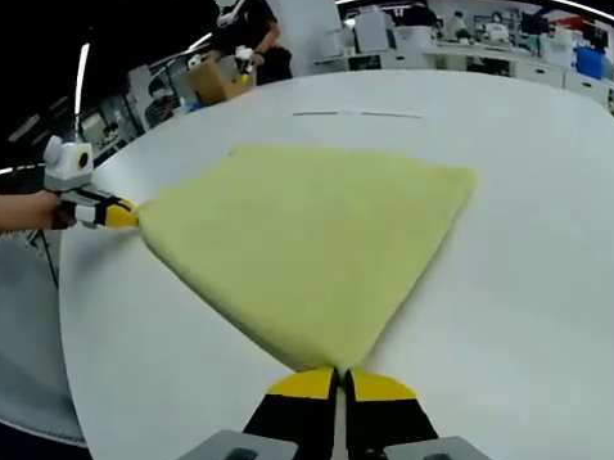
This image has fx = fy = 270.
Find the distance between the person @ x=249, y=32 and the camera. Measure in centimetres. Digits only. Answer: 124.1
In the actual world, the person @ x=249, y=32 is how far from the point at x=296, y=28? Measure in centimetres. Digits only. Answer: 142.5
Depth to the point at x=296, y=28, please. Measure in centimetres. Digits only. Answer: 227.4
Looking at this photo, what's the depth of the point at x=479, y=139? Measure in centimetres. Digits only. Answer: 28.9
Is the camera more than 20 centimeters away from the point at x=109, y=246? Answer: Yes.
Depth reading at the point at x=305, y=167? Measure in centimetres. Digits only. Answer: 30.9
